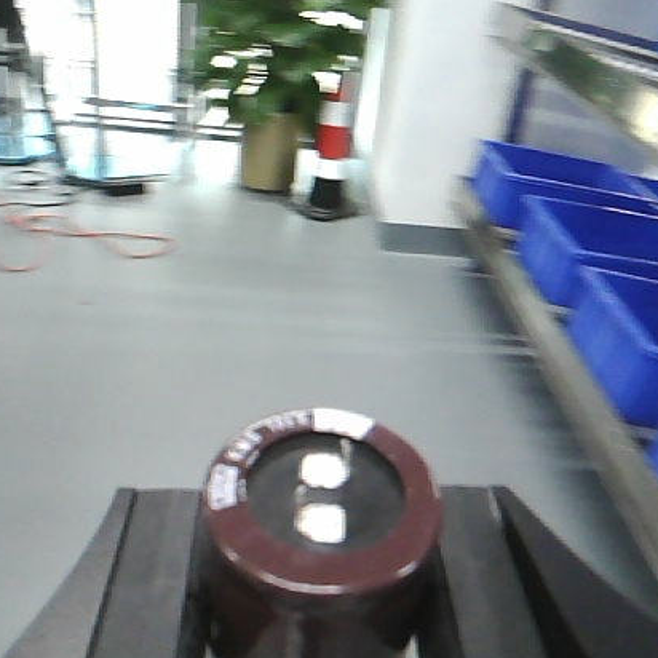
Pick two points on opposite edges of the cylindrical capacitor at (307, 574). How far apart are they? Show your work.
Actual size ≈ 2.8 cm
Edges: (206, 574), (422, 574)
Size in pixels = 422 - 206 = 216 px
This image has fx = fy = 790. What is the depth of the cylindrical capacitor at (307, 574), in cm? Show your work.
Depth = focal length · actual size / size in pixels = 790 · 2.8 / 216 = 10.2 cm
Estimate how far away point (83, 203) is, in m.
2.803
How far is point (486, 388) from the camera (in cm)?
211.0
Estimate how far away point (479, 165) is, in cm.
235.5
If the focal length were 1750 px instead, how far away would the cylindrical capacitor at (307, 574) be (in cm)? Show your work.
Depth = focal length · actual size / size in pixels = 1750 · 2.8 / 216 = 22.7 cm
